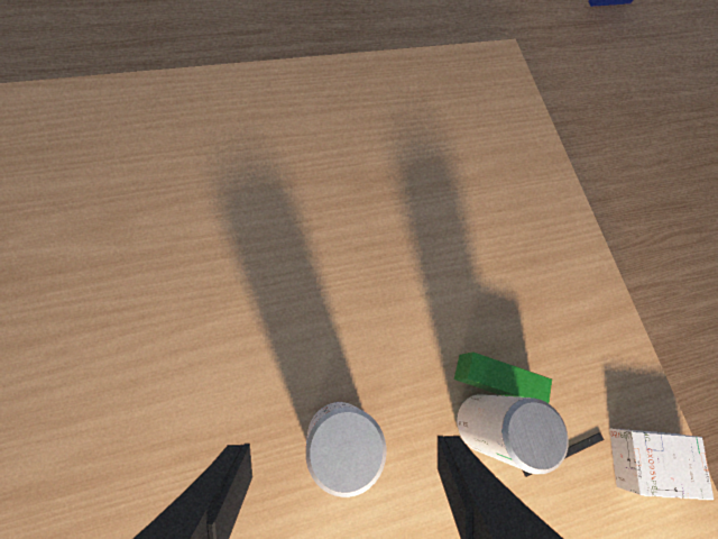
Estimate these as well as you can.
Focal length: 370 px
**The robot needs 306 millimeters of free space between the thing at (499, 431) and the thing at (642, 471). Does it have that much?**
nope

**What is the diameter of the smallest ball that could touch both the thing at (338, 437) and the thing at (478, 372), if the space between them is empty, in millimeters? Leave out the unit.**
122

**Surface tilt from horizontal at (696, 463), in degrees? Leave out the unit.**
0

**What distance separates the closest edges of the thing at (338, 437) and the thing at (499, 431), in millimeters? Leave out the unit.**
108

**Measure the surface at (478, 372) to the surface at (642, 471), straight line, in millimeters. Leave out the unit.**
223

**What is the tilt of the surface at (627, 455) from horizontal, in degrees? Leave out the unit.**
90

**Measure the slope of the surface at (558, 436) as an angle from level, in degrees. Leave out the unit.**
0

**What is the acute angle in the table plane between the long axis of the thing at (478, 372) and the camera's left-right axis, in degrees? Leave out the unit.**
18

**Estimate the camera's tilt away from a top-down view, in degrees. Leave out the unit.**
19

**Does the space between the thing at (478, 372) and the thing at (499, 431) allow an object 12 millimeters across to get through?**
nope

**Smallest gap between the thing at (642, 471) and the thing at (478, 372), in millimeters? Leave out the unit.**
112

